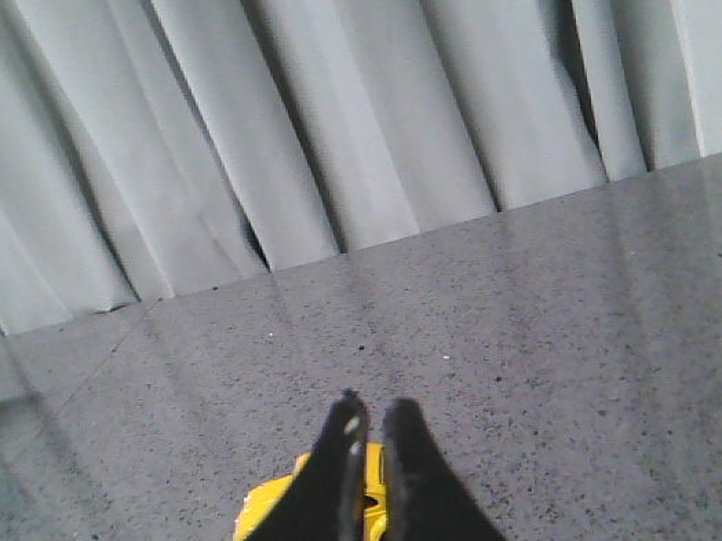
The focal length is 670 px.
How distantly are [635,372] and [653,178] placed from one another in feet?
0.978

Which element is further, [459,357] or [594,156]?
[594,156]

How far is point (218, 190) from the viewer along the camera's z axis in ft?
2.224

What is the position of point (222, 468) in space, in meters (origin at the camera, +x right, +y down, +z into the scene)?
(-0.084, 0.121, 0.414)

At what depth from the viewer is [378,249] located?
67.2 centimetres

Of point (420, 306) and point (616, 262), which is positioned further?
point (420, 306)

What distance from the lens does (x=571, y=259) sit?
51.6cm

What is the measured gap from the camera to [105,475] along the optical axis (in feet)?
1.480

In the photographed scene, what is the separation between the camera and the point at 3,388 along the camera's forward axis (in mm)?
658

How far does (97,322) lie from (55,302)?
0.224 feet

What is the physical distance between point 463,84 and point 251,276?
292mm

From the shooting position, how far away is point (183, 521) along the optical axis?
38.0cm

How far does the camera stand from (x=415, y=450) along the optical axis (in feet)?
0.305

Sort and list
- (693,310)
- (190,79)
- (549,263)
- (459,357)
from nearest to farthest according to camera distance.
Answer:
(693,310), (459,357), (549,263), (190,79)

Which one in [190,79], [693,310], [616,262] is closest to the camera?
[693,310]

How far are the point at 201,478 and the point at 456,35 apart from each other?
0.437m

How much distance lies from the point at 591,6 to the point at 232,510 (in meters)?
0.484

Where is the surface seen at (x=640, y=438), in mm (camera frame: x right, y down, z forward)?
(132, 80, 322)

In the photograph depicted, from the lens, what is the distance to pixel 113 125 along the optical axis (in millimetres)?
649

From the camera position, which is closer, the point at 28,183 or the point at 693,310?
the point at 693,310

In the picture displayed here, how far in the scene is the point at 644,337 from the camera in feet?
1.293

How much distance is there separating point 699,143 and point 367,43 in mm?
316

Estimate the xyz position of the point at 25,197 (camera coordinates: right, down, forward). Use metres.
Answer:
(-0.352, -0.077, 0.717)
